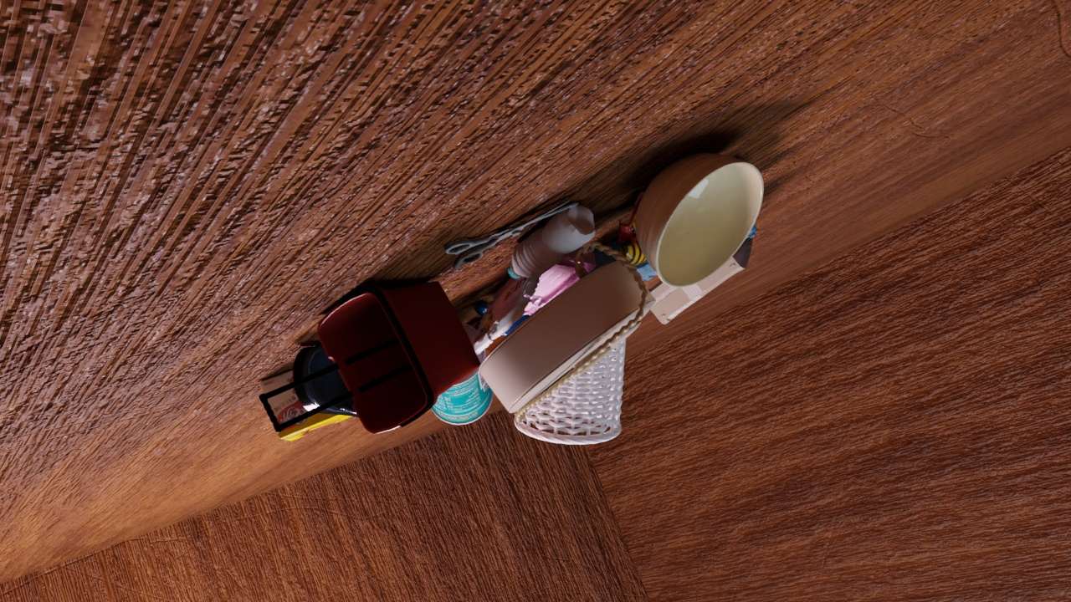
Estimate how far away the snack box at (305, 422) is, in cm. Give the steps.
Edges: (284, 440), (347, 415)
Real size ≈ 9.3 cm
Size in the image = √((347 - 284)² + (440 - 415)²) = 68 px
Focal length ≈ 770 px
Depth = focal length × real size / size in the image = 770 × 9.3 / 68 = 105.3 cm
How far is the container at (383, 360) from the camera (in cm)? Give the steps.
Edges: (270, 421), (457, 314)
Real size ≈ 22.8 cm
Size in the image = √((457 - 270)² + (421 - 314)²) = 215 px
Depth = focal length × real size / size in the image = 770 × 22.8 / 215 = 81.7 cm
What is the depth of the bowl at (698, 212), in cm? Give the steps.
Edges: (696, 154), (695, 283)
Real size ≈ 13.7 cm
Size in the image = √((696 - 695)² + (283 - 154)²) = 129 px
Depth = focal length × real size / size in the image = 770 × 13.7 / 129 = 81.8 cm
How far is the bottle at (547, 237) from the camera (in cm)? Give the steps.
Edges: (509, 271), (592, 213)
Real size ≈ 11.1 cm
Size in the image = √((592 - 509)² + (271 - 213)²) = 101 px
Depth = focal length × real size / size in the image = 770 × 11.1 / 101 = 84.6 cm
